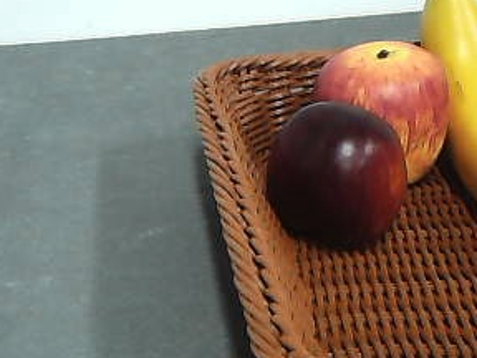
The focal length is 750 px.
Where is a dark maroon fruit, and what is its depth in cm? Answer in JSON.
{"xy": [338, 158], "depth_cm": 32.7}
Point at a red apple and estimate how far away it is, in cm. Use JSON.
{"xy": [393, 78], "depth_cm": 36.6}
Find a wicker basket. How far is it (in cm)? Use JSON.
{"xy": [444, 357], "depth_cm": 29.1}
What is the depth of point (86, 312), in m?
0.346
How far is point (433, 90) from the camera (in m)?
0.368
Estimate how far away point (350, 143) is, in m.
0.328
